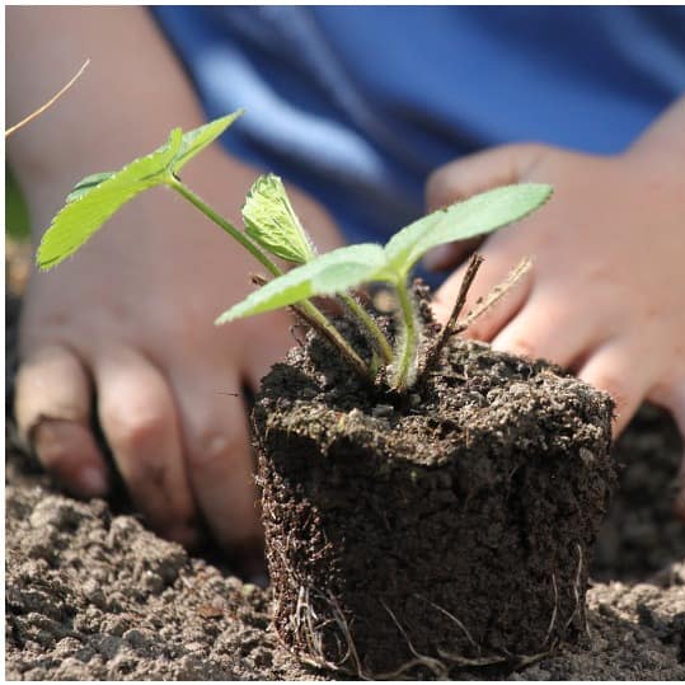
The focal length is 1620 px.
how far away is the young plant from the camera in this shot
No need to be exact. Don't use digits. three hundred ten millimetres
